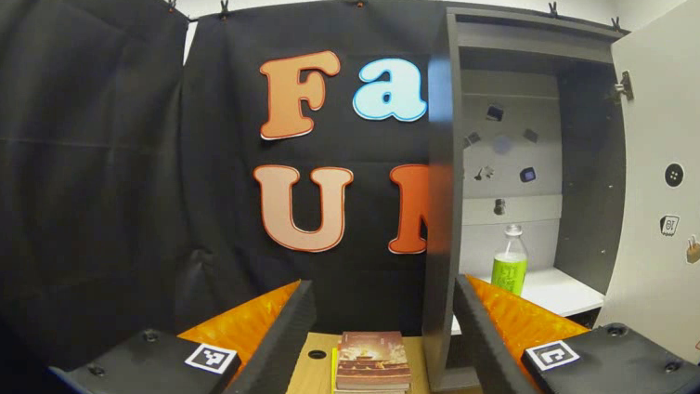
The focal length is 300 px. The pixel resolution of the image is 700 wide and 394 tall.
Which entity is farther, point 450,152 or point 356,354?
point 356,354

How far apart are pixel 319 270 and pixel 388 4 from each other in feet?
3.667

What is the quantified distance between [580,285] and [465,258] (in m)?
0.322

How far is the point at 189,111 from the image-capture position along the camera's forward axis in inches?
37.39

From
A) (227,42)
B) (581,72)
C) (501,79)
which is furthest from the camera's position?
(227,42)

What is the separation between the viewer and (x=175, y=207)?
909 mm

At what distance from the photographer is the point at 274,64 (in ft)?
3.020

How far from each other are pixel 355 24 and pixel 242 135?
602mm

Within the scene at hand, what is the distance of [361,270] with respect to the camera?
3.164ft

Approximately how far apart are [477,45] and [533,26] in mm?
137

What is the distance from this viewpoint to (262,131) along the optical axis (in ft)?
3.126

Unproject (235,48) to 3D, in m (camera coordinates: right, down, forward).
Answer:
(-0.461, -0.615, 0.945)

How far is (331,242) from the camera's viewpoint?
3.169 ft

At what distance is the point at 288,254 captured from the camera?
3.297ft

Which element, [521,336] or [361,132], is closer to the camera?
[521,336]

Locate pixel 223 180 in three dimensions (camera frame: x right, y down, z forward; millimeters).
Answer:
(-462, -51, 1013)

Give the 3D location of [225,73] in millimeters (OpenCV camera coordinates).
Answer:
(-493, -505, 971)

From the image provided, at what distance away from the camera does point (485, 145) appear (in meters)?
0.701

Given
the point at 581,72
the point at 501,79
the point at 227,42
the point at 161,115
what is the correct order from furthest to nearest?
1. the point at 227,42
2. the point at 161,115
3. the point at 501,79
4. the point at 581,72

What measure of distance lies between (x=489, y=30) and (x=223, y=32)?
101.9cm

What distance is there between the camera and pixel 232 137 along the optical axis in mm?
1003

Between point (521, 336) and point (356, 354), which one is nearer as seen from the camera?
point (521, 336)

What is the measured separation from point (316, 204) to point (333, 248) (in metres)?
0.173
